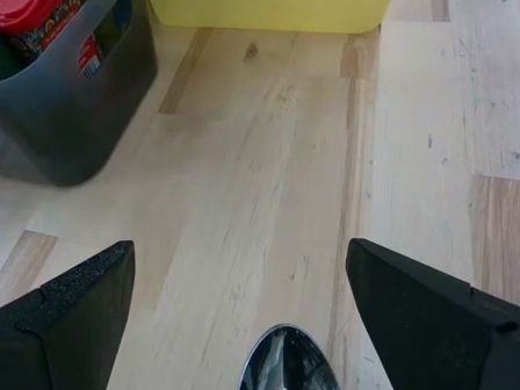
To reach the red-lidded container near (27, 6) in this image, which way should the bin near (50, 114) go vertically?
Up.
Which direction, right or left, takes the gripper closer to the bin near (50, 114)?
Left.
If we want the gripper farther from the red-lidded container near (27, 6), do we nudge it right or left?
Right.
Assess: does a 180 mm forward motion of the gripper take the fingertips past the red-lidded container near (27, 6)? Yes or no?
Yes.
